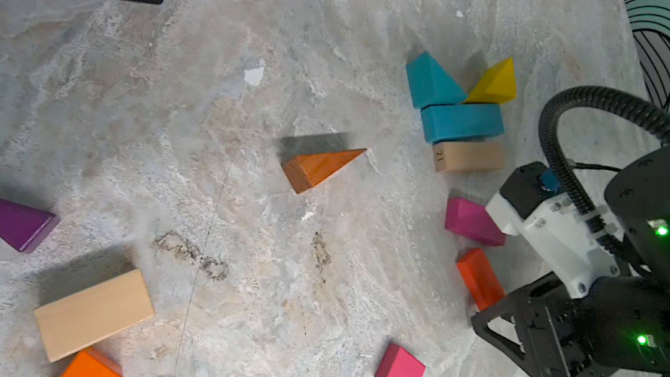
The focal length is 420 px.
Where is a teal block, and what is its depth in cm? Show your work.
Pixel: (432, 86)
Endpoints: (407, 64), (445, 104)
Size in pixels = √((445 - 407)² + (104 - 64)²) = 55 px
Real size ≈ 4.8 cm
Distance from the camera = focal length × real size / size in pixels = 420 × 4.8 / 55 = 36.7 cm
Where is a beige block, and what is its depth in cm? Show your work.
Pixel: (93, 313)
Endpoints: (85, 290), (104, 338)
Size in pixels = √((104 - 85)² + (338 - 290)²) = 52 px
Real size ≈ 2.8 cm
Distance from the camera = focal length × real size / size in pixels = 420 × 2.8 / 52 = 22.6 cm
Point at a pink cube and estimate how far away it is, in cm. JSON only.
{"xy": [399, 371], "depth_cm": 32.6}
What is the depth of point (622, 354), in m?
0.272
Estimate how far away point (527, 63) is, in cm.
46.0
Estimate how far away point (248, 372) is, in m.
0.295
